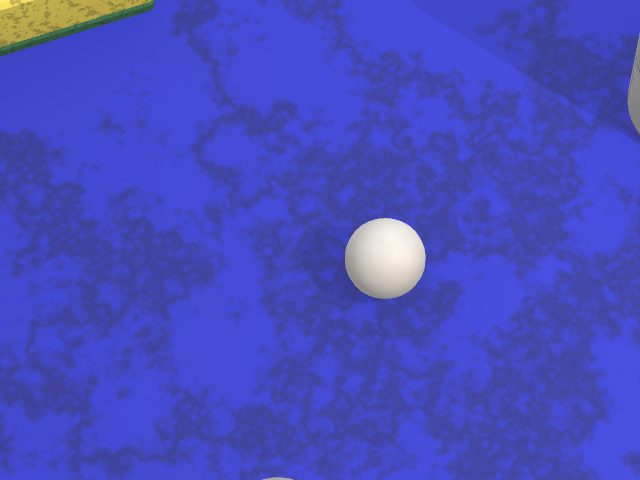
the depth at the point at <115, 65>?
around 108.9 centimetres
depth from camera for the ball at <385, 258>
around 101.5 centimetres
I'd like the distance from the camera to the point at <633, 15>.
around 109.8 centimetres
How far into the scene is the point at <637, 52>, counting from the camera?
around 103.9 centimetres
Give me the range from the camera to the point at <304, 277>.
around 104.5 centimetres
